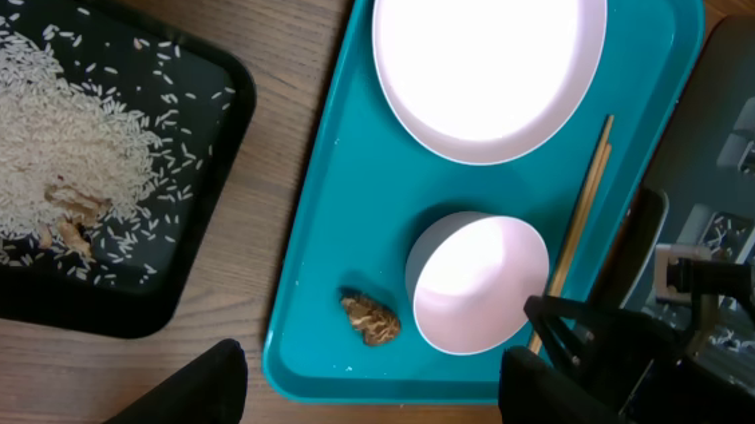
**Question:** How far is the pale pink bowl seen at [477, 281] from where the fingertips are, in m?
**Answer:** 0.306 m

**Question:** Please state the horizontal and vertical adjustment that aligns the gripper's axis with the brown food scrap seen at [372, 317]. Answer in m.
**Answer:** left: 0.001 m, down: 0.153 m

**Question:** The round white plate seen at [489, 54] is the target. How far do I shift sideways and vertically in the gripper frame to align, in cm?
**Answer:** right: 8.5 cm, up: 3.3 cm

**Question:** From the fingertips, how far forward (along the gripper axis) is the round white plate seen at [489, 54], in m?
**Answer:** 0.268 m

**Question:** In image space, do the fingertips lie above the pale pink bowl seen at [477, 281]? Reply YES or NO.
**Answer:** NO

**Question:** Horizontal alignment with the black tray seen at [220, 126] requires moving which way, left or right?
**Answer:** left

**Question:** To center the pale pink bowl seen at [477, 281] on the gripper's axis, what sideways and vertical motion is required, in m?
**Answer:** right: 0.091 m, down: 0.156 m

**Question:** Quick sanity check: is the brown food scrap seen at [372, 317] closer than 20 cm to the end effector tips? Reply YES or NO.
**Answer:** NO

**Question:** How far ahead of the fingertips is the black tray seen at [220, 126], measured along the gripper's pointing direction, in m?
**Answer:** 0.203 m

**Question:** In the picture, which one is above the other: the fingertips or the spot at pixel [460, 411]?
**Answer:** the fingertips

